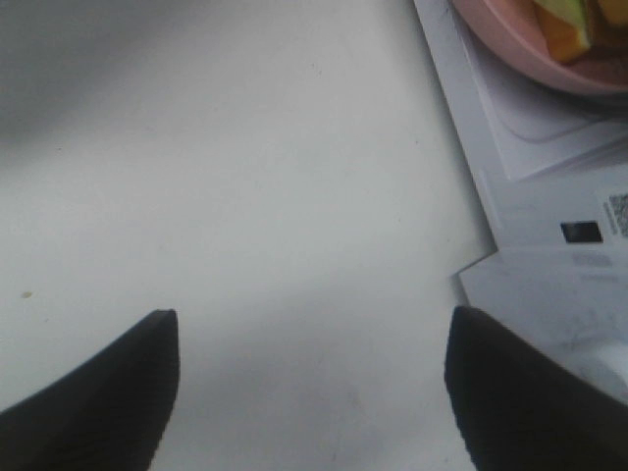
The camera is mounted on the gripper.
To get the tool pointing straight at the sandwich at (x=563, y=29), which way do I go and by how much?
a. right: 14.8 cm and down: 7.1 cm
b. left: 14.8 cm and up: 7.1 cm
c. left: 14.8 cm and down: 7.1 cm
d. right: 14.8 cm and up: 7.1 cm
Answer: d
I'm trying to aim at the plate at (x=531, y=49) — tell me the sideways and up/down shift.
a. left: 11.3 cm and down: 6.2 cm
b. left: 11.3 cm and up: 6.2 cm
c. right: 11.3 cm and up: 6.2 cm
d. right: 11.3 cm and down: 6.2 cm
Answer: c
how far ahead of the gripper tips is the sandwich at (x=563, y=29) along its axis
a. 10.8 cm
b. 20.2 cm
Answer: b
From the fingertips, how far forward (along the gripper axis) is the plate at (x=531, y=49)?
a. 9.9 cm
b. 16.1 cm
Answer: b
